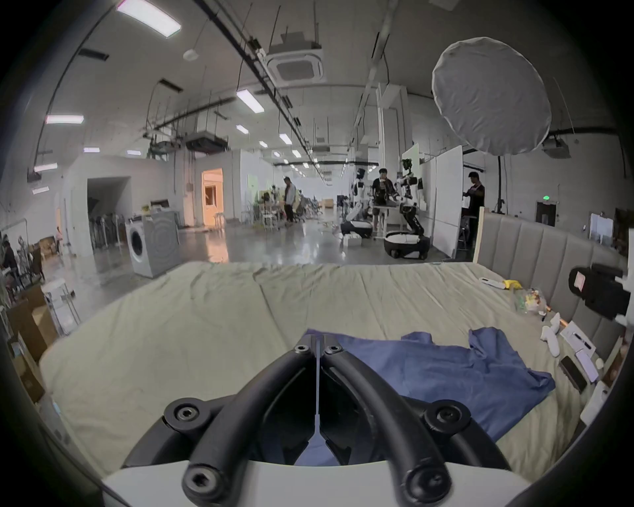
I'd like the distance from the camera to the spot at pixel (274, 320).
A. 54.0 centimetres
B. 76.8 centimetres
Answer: A
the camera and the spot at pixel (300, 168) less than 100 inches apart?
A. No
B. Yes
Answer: A
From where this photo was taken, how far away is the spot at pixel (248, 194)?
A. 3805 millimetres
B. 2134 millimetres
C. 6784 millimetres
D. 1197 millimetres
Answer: C
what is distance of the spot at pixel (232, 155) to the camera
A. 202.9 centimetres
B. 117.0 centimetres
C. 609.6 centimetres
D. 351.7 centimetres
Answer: C
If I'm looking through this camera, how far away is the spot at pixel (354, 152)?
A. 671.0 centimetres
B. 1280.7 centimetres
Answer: A
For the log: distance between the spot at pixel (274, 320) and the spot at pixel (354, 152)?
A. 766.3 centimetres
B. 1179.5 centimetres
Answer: A
